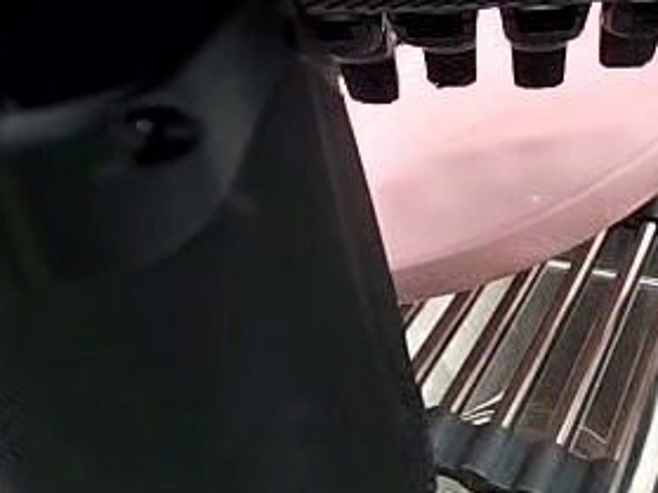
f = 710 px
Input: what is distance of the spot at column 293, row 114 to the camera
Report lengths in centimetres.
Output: around 5.8cm
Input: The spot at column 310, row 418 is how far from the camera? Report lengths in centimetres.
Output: around 6.4cm
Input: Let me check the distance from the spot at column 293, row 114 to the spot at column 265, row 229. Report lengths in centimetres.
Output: around 1.0cm
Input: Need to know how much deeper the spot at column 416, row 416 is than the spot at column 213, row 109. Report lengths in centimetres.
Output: around 2.3cm
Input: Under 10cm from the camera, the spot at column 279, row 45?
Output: yep
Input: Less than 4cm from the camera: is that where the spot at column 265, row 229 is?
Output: nope
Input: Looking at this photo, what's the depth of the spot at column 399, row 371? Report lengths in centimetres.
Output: around 7.3cm
